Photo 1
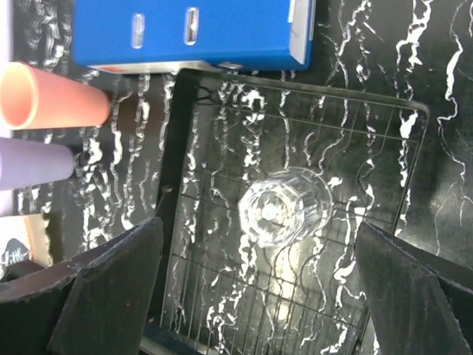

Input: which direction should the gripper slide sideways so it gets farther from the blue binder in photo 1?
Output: right
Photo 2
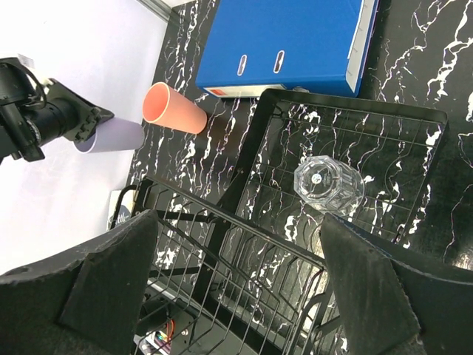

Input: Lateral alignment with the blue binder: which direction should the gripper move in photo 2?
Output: right
